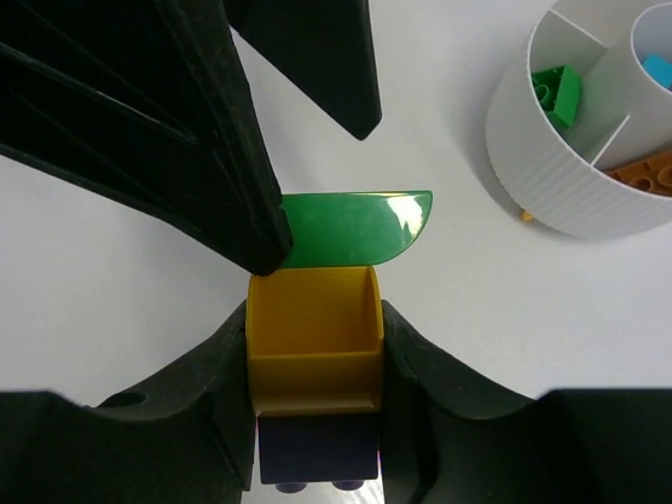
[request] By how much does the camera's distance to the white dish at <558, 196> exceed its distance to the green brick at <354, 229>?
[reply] Approximately 16.0 centimetres.
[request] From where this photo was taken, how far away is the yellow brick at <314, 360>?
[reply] It's roughly 11.0 centimetres from the lens.
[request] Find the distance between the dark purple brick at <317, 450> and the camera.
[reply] 12.3 centimetres.
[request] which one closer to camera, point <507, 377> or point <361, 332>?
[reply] Pretty sure it's point <361, 332>.
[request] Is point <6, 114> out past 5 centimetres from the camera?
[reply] Yes.
